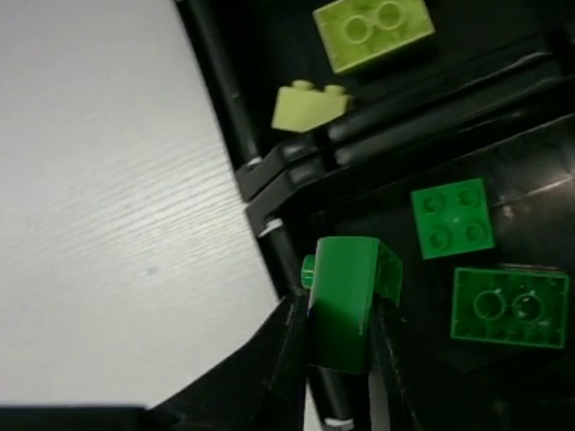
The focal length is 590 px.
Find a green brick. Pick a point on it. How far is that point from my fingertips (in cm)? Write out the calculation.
Where the fingertips would meet: at (337, 310), depth ≈ 14.9 cm
Green brick: at (381, 20), depth ≈ 26.7 cm
Ahead = object depth − fingertip depth = 26.7 − 14.9 = 11.8 cm
Right of the fingertips ≈ 2.0 cm
Down from the fingertips ≈ -11.5 cm
Distance = √(ahead² + right² + down²) = √(11.8² + 2.0² + (-11.5)²) = 16.6 cm
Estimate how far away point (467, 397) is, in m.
0.083
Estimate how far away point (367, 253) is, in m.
0.140
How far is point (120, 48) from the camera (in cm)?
32.4
